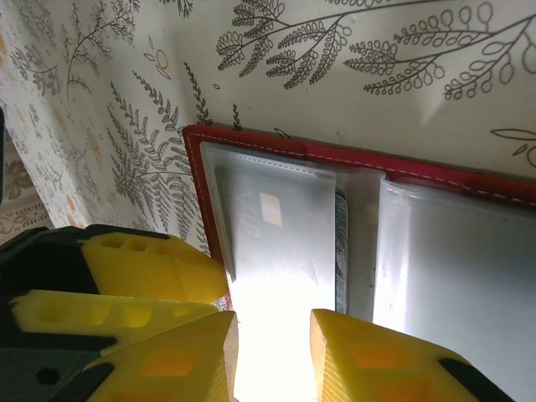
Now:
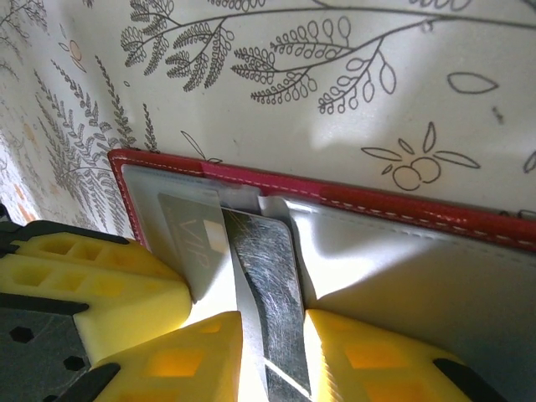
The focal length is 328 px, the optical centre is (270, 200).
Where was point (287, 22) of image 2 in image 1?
[417, 13]
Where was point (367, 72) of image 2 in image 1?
[507, 54]
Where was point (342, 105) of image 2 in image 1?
[473, 90]
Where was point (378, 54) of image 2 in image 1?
[524, 35]
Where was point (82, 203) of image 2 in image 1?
[143, 209]
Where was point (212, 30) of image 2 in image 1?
[326, 28]
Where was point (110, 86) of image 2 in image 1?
[197, 90]
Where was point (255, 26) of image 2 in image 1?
[377, 20]
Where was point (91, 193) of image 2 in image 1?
[156, 197]
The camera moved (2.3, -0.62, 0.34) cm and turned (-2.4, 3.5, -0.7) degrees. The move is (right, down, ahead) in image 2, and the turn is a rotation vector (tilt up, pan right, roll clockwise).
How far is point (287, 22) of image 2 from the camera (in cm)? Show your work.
In image 1: (417, 13)
Lens distortion: small
With the camera's turn undone = (417, 13) rotated by (2.4, -3.5, 0.7) degrees = (399, 1)
Disparity in x = 399 - 287 = 112 px
Pixels from centre = 399 - 270 = 129 px
Depth = (focal length × move right - pixels from centre × move ahead) / disparity = (328 × 2.3 - 129 × 0.34) / 112 = (754.4 - 43.86) / 112 = 710.54 / 112 = 6.3 cm
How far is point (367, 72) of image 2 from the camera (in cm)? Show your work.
In image 1: (507, 54)
Lens distortion: small
With the camera's turn undone = (507, 54) rotated by (2.4, -3.5, 0.7) degrees = (484, 46)
Disparity in x = 484 - 367 = 117 px
Pixels from centre = 484 - 270 = 214 px
Depth = (focal length × move right - pixels from centre × move ahead) / disparity = (328 × 2.3 - 214 × 0.34) / 117 = (754.4 - 72.76) / 117 = 681.64 / 117 = 5.8 cm
